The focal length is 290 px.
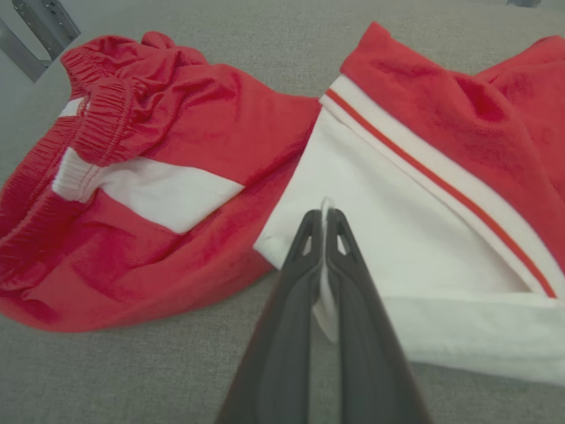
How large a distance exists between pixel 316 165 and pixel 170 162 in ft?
0.265

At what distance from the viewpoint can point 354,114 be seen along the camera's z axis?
0.484 feet

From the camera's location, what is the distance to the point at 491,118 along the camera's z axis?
127mm

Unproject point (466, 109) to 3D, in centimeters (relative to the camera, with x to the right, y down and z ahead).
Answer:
(8.8, -4.9, 12.8)

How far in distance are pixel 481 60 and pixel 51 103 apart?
0.363 metres

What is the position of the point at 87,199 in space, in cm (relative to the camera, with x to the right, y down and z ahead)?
(-10.4, -0.7, 16.5)

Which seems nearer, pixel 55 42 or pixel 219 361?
pixel 219 361

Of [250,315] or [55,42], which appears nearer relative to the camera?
[250,315]

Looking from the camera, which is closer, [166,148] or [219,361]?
[219,361]

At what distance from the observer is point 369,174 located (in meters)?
0.139

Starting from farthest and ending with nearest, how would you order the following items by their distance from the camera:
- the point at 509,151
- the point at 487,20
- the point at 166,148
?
1. the point at 487,20
2. the point at 166,148
3. the point at 509,151

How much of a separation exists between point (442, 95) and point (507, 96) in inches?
1.71

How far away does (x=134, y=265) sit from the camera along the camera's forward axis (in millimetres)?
148

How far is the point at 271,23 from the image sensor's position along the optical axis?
10.71 inches

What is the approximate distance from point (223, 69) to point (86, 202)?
110 mm

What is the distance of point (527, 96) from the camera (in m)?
0.139

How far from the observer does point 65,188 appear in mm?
148

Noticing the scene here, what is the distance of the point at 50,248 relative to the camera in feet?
0.506

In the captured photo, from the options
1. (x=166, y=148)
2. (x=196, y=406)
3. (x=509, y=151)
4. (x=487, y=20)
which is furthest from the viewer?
(x=487, y=20)

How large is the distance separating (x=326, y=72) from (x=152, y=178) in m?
0.152

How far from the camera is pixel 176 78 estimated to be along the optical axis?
0.194 meters

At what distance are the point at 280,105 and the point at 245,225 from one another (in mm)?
77

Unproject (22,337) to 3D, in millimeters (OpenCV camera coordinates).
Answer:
(-136, 66, 161)
